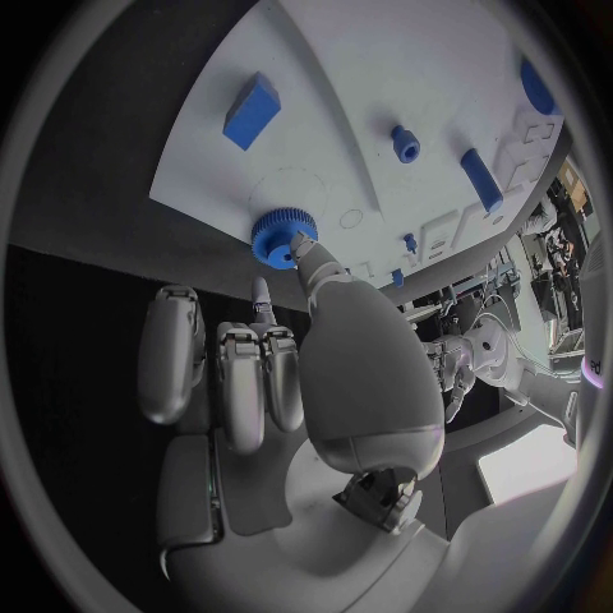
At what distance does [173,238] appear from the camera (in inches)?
4.77

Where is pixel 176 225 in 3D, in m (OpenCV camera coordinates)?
(-0.102, -0.053, 0.112)

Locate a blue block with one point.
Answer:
(252, 111)

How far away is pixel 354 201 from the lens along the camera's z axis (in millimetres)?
130

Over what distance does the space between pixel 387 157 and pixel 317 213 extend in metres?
0.068

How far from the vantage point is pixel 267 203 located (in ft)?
0.384

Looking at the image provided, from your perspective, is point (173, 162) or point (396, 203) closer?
point (173, 162)

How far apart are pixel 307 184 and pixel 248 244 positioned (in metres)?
0.078

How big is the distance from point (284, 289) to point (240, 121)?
22.8cm

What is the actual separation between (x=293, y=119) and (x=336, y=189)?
5.8cm

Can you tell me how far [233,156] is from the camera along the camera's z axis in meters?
0.079

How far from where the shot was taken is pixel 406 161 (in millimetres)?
68

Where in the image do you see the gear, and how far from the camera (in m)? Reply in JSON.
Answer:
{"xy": [282, 235], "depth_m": 0.129}

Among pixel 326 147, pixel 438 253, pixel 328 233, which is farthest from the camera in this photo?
pixel 438 253

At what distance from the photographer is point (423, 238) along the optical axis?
7.36 inches

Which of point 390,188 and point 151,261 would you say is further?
point 151,261

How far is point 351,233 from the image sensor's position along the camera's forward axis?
16.9cm

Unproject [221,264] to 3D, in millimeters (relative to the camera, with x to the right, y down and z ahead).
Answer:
(-90, -37, 176)

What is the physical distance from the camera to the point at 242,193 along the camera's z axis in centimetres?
10.4
